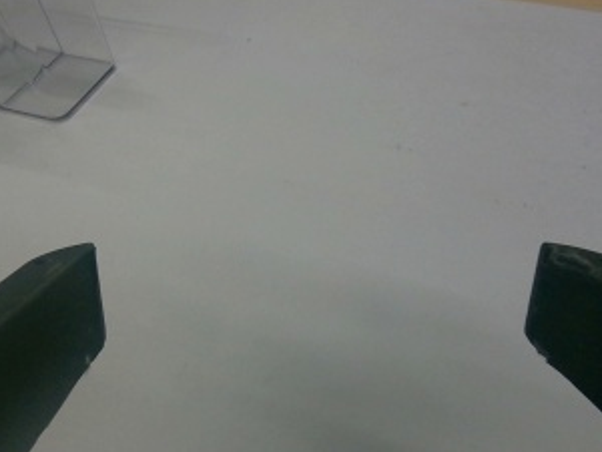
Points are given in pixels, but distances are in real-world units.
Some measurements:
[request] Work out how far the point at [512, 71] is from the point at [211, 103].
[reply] Approximately 172mm.
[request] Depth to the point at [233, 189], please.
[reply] Approximately 203mm.
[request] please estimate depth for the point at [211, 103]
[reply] Approximately 242mm.
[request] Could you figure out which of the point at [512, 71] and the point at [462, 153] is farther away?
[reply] The point at [512, 71].
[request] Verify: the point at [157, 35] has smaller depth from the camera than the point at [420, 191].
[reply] No.
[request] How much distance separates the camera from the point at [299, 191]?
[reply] Approximately 203mm.
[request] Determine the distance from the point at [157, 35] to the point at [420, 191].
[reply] Approximately 204mm.
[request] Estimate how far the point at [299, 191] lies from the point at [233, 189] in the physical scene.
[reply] Approximately 31mm.
